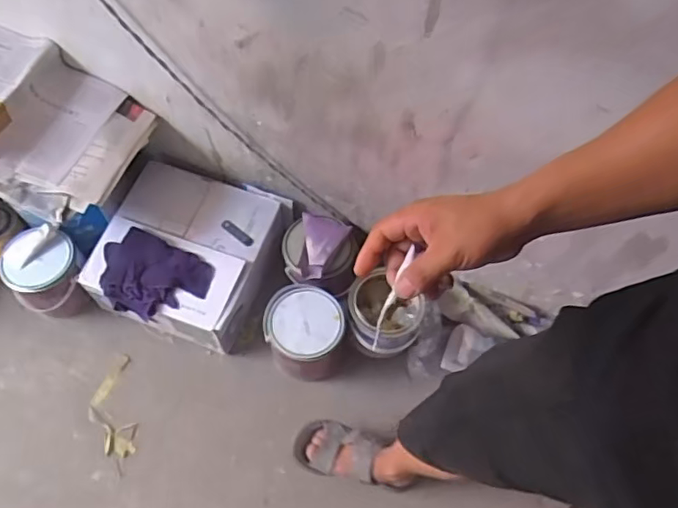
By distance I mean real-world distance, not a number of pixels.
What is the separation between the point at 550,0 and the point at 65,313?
3.937 ft

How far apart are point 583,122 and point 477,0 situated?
23.0 cm

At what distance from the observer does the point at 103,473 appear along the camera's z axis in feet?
3.96

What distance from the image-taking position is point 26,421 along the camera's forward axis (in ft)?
4.13

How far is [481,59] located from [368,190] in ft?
1.49

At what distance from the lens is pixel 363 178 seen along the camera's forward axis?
119.9 cm

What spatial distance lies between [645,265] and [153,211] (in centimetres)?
103.6

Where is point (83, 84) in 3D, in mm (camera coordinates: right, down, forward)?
(-559, -372, 1241)

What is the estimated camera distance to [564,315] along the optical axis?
58.9 centimetres

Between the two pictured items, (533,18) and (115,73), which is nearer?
(533,18)

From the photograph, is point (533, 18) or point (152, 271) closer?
point (533, 18)

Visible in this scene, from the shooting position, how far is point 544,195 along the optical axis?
17.80 inches

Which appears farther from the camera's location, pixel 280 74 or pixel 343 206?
pixel 343 206

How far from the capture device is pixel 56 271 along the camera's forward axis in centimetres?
126.4

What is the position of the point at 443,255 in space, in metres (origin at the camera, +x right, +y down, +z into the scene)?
(0.082, 0.001, 0.453)

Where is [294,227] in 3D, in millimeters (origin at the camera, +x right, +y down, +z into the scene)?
(-102, -61, 1302)

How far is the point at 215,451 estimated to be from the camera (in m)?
1.22

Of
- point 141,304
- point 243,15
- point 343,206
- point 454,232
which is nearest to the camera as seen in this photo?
point 454,232

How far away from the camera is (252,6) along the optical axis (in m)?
0.93

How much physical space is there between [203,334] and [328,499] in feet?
1.46

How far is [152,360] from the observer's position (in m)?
1.33

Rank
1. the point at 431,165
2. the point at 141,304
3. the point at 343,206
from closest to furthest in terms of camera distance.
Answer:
1. the point at 431,165
2. the point at 141,304
3. the point at 343,206

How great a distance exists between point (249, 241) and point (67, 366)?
52.1cm
